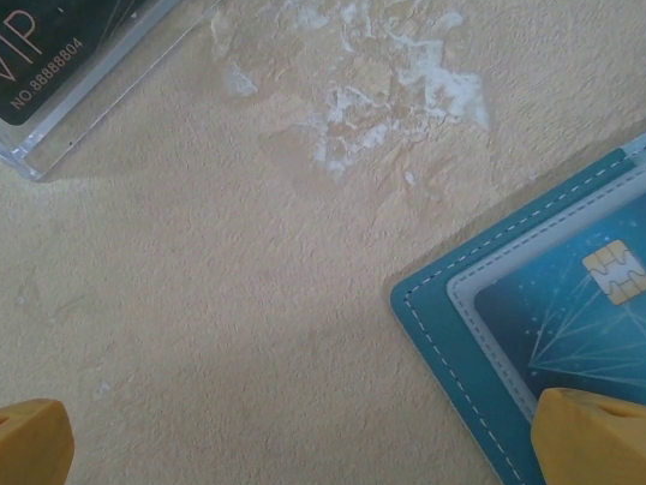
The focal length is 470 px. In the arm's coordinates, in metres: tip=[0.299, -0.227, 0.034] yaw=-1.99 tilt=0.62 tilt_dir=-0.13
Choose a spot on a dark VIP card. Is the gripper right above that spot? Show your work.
Dark VIP card: at (22, 42)
Going straight down, the gripper lands at: (312, 398)
Error right in the picture ≈ -0.067 m
Error up in the picture ≈ 0.085 m
Picture right, in the arm's axes = (cos(yaw), sin(yaw)) = (cos(-1.99), sin(-1.99)) = (-0.407, -0.913)
Picture up, in the arm's axes = (-sin(yaw), cos(yaw)) = (0.913, -0.407)
Move = error right × picture right + error up × picture up = -0.067 × (-0.407, -0.913) + 0.085 × (0.913, -0.407) = (0.105, 0.027) m
Goal = tip + move = (0.299, -0.227) + (0.105, 0.027) = (0.404, -0.200) m
Length of the move = √(0.105² + 0.027²) = 0.108 m
Lined up (within 0.02 m)? 0.108 ≥ 0.02, so no
